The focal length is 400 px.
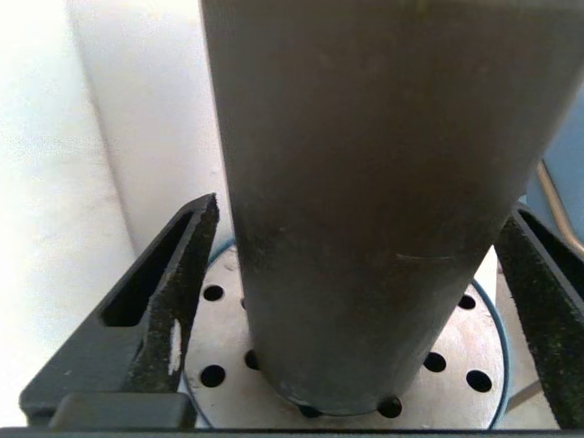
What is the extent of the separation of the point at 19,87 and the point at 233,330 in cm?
9.2

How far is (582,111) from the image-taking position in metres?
0.540

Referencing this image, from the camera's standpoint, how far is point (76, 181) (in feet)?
0.384

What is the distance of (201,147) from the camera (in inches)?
6.05

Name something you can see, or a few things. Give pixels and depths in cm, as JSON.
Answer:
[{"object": "cup", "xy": [363, 201], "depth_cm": 6.9}]

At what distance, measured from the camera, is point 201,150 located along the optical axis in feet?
0.507

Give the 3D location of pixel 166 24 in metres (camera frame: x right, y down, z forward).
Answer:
(-0.036, -0.057, 0.118)

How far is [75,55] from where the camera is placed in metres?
0.102

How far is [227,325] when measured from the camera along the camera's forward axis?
0.140 m

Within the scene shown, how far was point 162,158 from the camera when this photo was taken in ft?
0.448

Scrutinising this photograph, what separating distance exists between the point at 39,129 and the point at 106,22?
0.033 metres

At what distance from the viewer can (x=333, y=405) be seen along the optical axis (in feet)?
0.380

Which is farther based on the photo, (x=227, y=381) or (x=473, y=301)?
(x=473, y=301)

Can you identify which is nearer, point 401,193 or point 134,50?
point 401,193

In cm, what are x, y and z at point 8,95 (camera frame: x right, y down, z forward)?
(-6.8, -3.0, 9.9)

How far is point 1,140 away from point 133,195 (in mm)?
37

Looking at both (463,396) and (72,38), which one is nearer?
(72,38)
